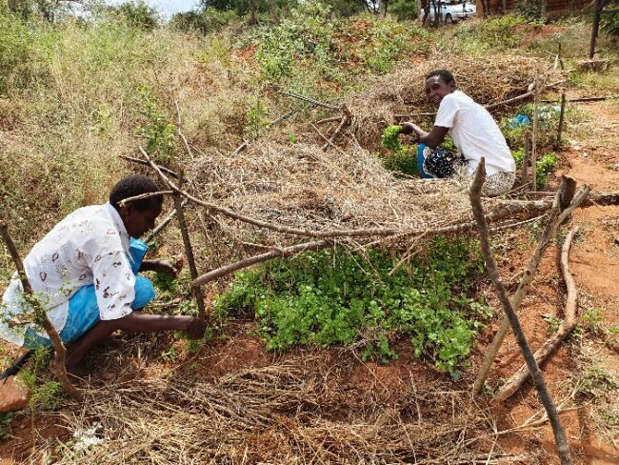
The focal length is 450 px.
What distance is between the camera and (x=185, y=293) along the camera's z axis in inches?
134

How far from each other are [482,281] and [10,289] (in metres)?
3.12

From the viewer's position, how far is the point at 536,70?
4492mm

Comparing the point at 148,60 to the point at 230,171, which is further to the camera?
the point at 148,60

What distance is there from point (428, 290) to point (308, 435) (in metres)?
1.34

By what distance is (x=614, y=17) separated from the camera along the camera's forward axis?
9.19m

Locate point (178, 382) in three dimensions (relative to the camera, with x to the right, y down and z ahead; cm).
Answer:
(-77, 89, 264)

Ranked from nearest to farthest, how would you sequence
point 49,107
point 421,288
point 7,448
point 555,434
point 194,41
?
point 555,434, point 7,448, point 421,288, point 49,107, point 194,41

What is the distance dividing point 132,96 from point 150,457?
472cm

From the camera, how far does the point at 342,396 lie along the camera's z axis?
2525mm

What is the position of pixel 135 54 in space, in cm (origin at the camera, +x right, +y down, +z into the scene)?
(-258, -263, 662)

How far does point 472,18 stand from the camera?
1603 centimetres

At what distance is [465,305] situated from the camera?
10.2 ft

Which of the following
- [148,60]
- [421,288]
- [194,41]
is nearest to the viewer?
[421,288]

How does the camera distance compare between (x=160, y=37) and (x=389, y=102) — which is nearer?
(x=389, y=102)

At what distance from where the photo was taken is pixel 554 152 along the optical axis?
17.7 feet

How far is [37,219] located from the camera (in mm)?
4227

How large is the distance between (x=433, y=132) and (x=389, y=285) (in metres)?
1.60

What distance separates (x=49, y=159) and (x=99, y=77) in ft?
5.87

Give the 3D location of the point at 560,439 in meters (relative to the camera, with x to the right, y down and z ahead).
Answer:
(1.05, 0.87, 1.87)

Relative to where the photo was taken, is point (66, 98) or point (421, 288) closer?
point (421, 288)

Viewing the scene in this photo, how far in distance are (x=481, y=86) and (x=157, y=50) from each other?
482cm

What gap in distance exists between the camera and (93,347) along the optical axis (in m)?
2.92
